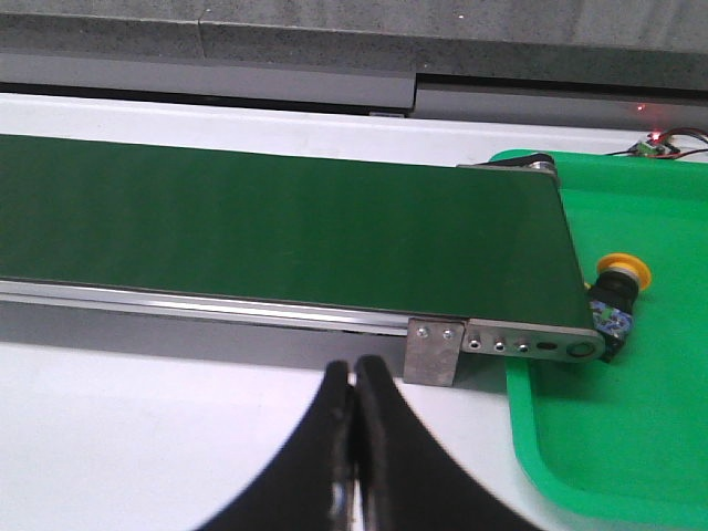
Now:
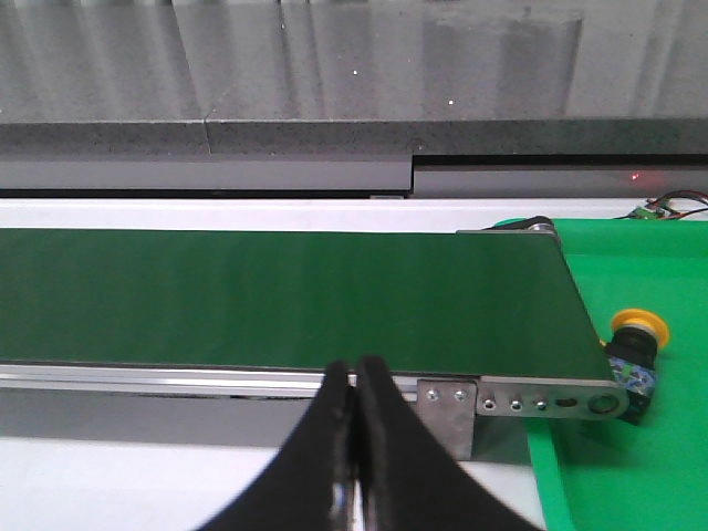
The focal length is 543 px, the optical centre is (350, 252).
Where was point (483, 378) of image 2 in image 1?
[472, 321]
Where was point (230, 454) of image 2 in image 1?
[227, 371]
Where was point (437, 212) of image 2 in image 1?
[437, 136]
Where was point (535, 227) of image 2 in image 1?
[536, 165]
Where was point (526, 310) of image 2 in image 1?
[518, 253]
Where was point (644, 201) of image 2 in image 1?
[646, 136]
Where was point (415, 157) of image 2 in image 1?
[419, 75]
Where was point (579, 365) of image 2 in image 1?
[563, 311]
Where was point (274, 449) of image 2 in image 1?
[269, 369]
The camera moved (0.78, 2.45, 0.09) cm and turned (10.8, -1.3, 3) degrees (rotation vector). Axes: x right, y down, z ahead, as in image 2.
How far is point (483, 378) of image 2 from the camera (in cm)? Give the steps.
Same point in image 1: (472, 321)
Lens distortion: small
Without the rotation = (472, 321) rotated by (-10.8, 1.3, -3) degrees = (497, 422)
Parallax in y = 422 - 378 = 44 px
Pixels from centre = 422 - 252 = 170 px
Depth = (focal length * move down - pixels from centre * move ahead) / parallax = (543 * 2.45 - 170 * 0.09) / 44 = (1330.35 - 15.3) / 44 = 1315.05 / 44 = 29.9 cm
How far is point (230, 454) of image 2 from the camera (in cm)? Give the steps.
Same point in image 1: (227, 371)
Lens distortion: small
Without the rotation = (227, 371) rotated by (-10.8, 1.3, -3) degrees = (242, 490)
Parallax in y = 490 - 454 = 36 px
Pixels from centre = 490 - 252 = 238 px
Depth = (focal length * move down - pixels from centre * move ahead) / parallax = (543 * 2.45 - 238 * 0.09) / 36 = (1330.35 - 21.42) / 36 = 1308.93 / 36 = 36.4 cm
